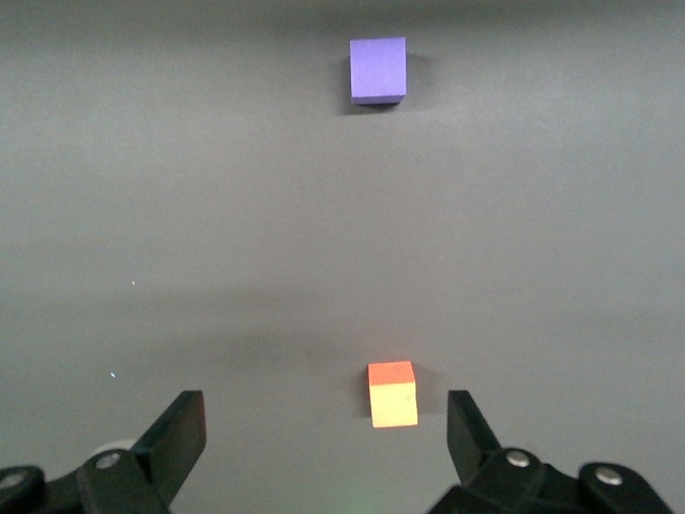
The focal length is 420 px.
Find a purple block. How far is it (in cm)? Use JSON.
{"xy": [377, 59], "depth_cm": 45.3}
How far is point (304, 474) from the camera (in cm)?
63.8
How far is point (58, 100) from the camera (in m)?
0.53
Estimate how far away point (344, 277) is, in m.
0.57
